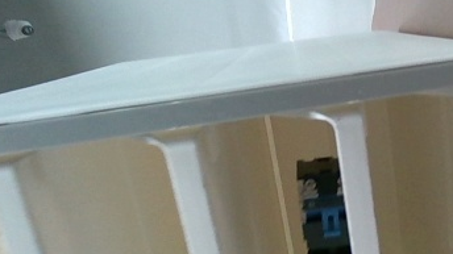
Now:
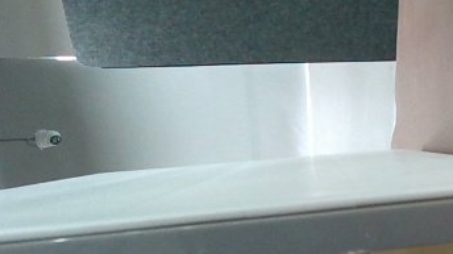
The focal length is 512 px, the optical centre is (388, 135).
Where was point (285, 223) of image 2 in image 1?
[311, 85]
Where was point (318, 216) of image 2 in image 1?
[330, 81]
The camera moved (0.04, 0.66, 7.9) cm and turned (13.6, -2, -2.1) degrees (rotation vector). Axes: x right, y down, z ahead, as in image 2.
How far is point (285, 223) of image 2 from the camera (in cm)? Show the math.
Same point in image 1: (311, 85)
Lens distortion: small
Without the rotation = (311, 85) rotated by (-13.6, 2, 2.1) degrees = (329, 205)
Shift in x = 329 - 285 = 44 px
Pixels from centre = 329 - 388 = -59 px
Depth = (focal length * move right - pixels from centre * move ahead) / shift = (512 * 0.04 - (-59) * 7.9) / 44 = (20.48 - (-466.1)) / 44 = 486.58 / 44 = 11.1 cm
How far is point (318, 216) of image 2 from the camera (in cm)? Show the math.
Same point in image 1: (330, 81)
Lens distortion: small
Without the rotation = (330, 81) rotated by (-13.6, 2, 2.1) degrees = (348, 201)
Shift in x = 348 - 318 = 30 px
Pixels from centre = 348 - 388 = -40 px
Depth = (focal length * move right - pixels from centre * move ahead) / shift = (512 * 0.04 - (-40) * 7.9) / 30 = (20.48 - (-316)) / 30 = 336.48 / 30 = 11.2 cm
